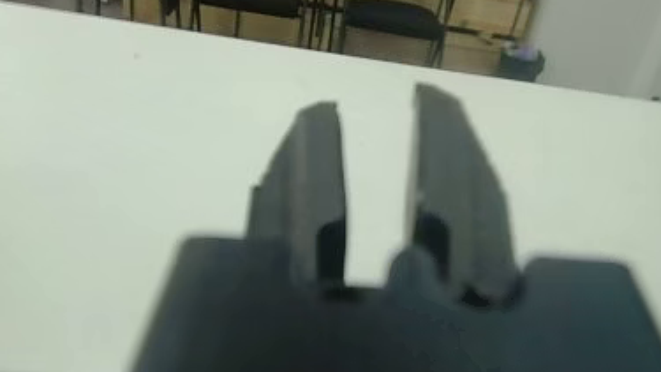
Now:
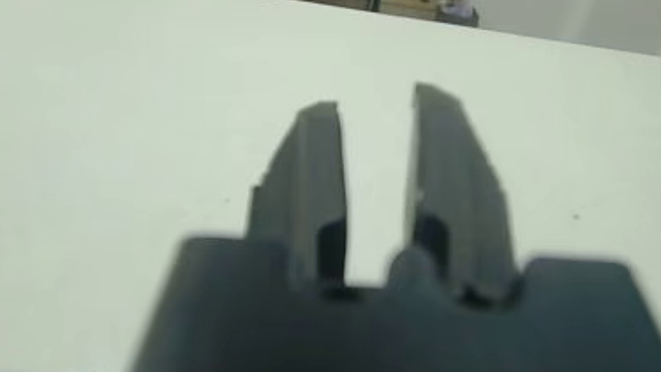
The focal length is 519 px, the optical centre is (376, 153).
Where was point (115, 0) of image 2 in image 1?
[209, 67]
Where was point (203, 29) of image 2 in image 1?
[290, 95]
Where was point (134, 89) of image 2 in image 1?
[231, 161]
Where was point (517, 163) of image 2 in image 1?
[612, 245]
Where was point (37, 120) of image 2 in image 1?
[146, 196]
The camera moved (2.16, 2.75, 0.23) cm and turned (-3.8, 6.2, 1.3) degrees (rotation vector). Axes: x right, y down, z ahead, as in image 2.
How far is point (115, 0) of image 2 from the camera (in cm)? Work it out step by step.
Match in image 1: (209, 67)
Lens distortion: small
With the camera's turn undone = (209, 67) rotated by (3.8, -6.2, -1.3) degrees = (139, 31)
Shift in y = 31 - 0 = 31 px
Pixels from centre = 31 - 153 = -122 px
Depth = (focal length · move down - pixels from centre · move ahead) / shift = (519 · 2.75 - (-122) · 0.23) / 31 = (1427.25 - (-28.06)) / 31 = 1455.31 / 31 = 46.9 cm
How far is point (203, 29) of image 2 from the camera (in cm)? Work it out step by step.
Match in image 1: (290, 95)
Lens distortion: small
With the camera's turn undone = (290, 95) rotated by (3.8, -6.2, -1.3) degrees = (228, 61)
Shift in y = 61 - 29 = 32 px
Pixels from centre = 61 - 153 = -92 px
Depth = (focal length · move down - pixels from centre · move ahead) / shift = (519 · 2.75 - (-92) · 0.23) / 32 = (1427.25 - (-21.16)) / 32 = 1448.41 / 32 = 45.3 cm
